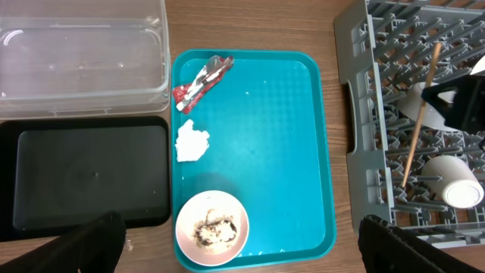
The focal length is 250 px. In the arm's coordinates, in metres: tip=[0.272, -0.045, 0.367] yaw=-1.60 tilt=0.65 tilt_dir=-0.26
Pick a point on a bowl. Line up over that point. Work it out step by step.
Bowl: at (216, 200)
Going straight down, the gripper lands at: (207, 191)
Error right in the picture: about 0.016 m
Error up in the picture: about -0.018 m
Picture right, in the arm's axes = (cos(yaw), sin(yaw)) = (cos(-1.60), sin(-1.60)) = (-0.029, -1.000)
Picture up, in the arm's axes = (-sin(yaw), cos(yaw)) = (1.000, -0.029)
Move = error right * picture right + error up * picture up = 0.016 * (-0.029, -1.000) + (-0.018) * (1.000, -0.029) = (-0.018, -0.015) m
Goal = tip + move = (0.272, -0.045) + (-0.018, -0.015) = (0.254, -0.060) m
Length of the move = sqrt((-0.018)^2 + (-0.015)^2) = 0.023 m
Already lined up (within 0.02 m)? 0.023 >= 0.02, so no
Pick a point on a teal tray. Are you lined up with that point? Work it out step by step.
Teal tray: at (263, 163)
Going straight down, the gripper lands at: (207, 191)
Error right in the picture: about 0.108 m
Error up in the picture: about 0.052 m
Picture right, in the arm's axes = (cos(yaw), sin(yaw)) = (cos(-1.60), sin(-1.60)) = (-0.029, -1.000)
Picture up, in the arm's axes = (-sin(yaw), cos(yaw)) = (1.000, -0.029)
Move = error right * picture right + error up * picture up = 0.108 * (-0.029, -1.000) + 0.052 * (1.000, -0.029) = (0.049, -0.110) m
Goal = tip + move = (0.272, -0.045) + (0.049, -0.110) = (0.321, -0.155) m
Length of the move = sqrt(0.049^2 + (-0.110)^2) = 0.120 m
Lined up (within 0.02 m)? 0.120 >= 0.02, so no
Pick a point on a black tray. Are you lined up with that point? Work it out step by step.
Black tray: at (85, 166)
Going straight down, the gripper lands at: (207, 191)
Error right in the picture: about -0.214 m
Error up in the picture: about 0.038 m
Picture right, in the arm's axes = (cos(yaw), sin(yaw)) = (cos(-1.60), sin(-1.60)) = (-0.029, -1.000)
Picture up, in the arm's axes = (-sin(yaw), cos(yaw)) = (1.000, -0.029)
Move = error right * picture right + error up * picture up = -0.214 * (-0.029, -1.000) + 0.038 * (1.000, -0.029) = (0.044, 0.213) m
Goal = tip + move = (0.272, -0.045) + (0.044, 0.213) = (0.316, 0.168) m
Length of the move = sqrt(0.044^2 + 0.213^2) = 0.217 m
Lined up (within 0.02 m)? 0.217 >= 0.02, so no
